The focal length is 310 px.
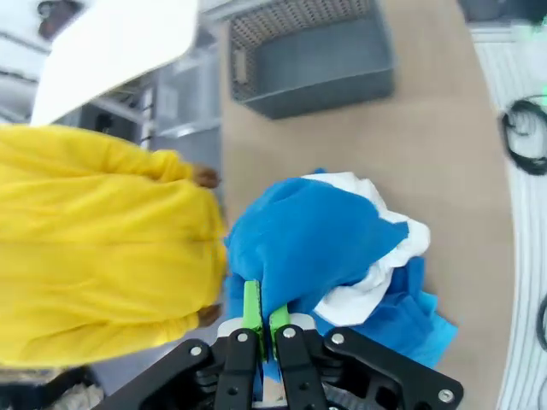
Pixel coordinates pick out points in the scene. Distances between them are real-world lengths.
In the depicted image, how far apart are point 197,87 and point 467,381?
1.956 meters

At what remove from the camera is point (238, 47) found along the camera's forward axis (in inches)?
23.33

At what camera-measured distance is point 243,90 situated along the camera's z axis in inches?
22.98

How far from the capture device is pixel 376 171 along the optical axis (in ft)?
1.826

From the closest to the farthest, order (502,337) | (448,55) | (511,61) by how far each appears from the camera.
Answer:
(502,337) → (448,55) → (511,61)

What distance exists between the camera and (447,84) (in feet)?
1.645

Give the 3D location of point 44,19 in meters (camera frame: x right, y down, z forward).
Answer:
(-1.631, -1.342, 1.452)

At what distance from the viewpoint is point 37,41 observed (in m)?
1.663

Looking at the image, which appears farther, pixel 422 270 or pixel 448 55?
pixel 448 55

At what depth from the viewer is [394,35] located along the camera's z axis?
546 millimetres

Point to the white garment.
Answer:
[376,273]

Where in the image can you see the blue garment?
(308,243)

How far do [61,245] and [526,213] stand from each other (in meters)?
0.985

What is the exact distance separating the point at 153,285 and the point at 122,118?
6.162 ft

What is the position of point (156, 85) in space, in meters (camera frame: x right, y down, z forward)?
(-0.839, -0.874, 2.002)

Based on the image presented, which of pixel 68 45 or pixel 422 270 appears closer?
pixel 422 270

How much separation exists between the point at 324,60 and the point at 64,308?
2.389ft

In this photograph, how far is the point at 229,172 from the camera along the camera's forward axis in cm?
68.8

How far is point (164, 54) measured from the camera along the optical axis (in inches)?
32.10
